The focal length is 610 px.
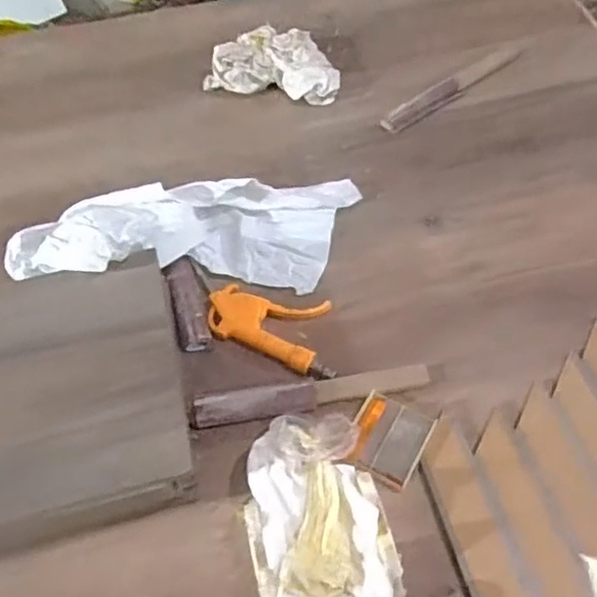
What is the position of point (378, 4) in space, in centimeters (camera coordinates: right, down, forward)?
(12.6, -46.4, 96.5)

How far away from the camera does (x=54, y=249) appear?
0.618 m

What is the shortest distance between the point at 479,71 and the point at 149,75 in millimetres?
466

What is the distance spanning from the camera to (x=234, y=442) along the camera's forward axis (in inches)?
22.73

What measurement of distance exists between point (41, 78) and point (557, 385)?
0.832 m

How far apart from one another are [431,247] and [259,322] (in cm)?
22.1

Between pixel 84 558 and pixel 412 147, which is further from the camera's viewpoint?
pixel 412 147

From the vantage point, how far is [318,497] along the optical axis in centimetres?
51.3

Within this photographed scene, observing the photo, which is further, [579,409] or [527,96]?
[527,96]

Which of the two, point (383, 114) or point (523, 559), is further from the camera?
point (383, 114)

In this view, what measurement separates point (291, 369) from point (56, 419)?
0.725 feet

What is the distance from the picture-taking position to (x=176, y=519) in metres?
0.537

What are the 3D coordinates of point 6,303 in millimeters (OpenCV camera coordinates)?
(-287, 5, 601)

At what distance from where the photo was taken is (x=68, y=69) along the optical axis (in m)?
0.912

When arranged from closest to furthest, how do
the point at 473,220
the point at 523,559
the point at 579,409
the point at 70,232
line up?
the point at 523,559
the point at 579,409
the point at 70,232
the point at 473,220

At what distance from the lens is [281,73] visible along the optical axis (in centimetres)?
81.4

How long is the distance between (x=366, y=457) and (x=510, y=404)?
0.488 ft

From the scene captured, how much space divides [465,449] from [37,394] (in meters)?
0.392

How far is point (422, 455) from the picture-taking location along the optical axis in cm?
54.3

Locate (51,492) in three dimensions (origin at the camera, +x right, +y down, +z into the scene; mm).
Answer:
(-212, 167, 525)

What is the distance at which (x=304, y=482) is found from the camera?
0.525 metres

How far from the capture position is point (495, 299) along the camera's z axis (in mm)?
655

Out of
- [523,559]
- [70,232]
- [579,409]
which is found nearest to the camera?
[523,559]
